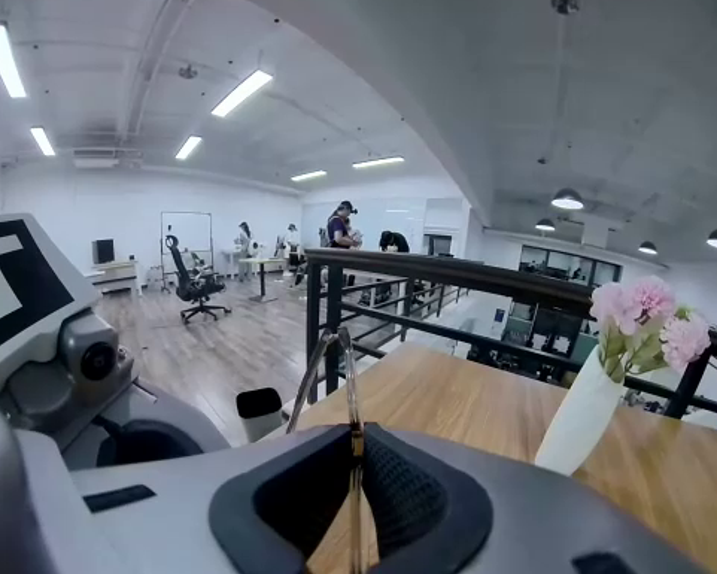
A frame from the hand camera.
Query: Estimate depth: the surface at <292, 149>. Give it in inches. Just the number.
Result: 180.5
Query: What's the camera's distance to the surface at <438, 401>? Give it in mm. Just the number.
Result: 391
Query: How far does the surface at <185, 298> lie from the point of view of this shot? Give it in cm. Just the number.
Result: 234.3
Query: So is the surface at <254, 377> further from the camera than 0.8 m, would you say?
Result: yes
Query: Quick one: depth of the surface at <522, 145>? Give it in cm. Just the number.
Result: 286.2
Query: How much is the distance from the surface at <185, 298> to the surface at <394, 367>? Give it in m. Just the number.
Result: 2.840
